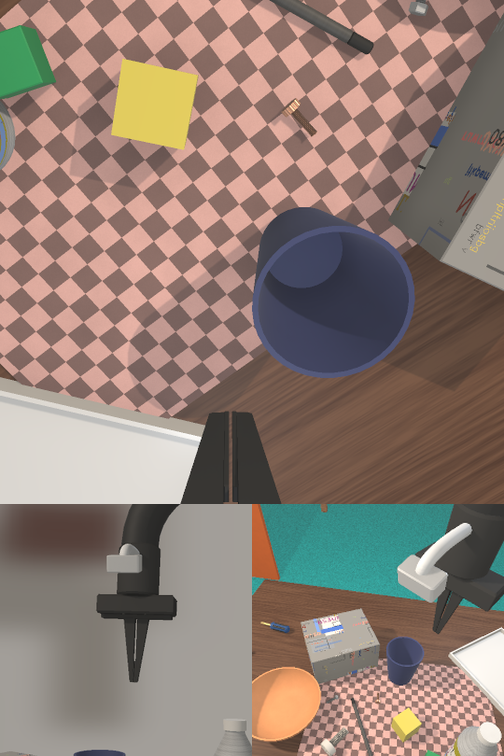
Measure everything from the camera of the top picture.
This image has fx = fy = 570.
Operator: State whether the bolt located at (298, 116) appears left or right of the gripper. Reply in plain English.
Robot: Right, that's it.
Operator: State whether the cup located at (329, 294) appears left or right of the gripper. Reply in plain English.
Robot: Right, that's it.
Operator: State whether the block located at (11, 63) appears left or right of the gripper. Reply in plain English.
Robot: Left, that's it.
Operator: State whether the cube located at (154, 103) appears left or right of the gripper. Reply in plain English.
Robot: Left, that's it.
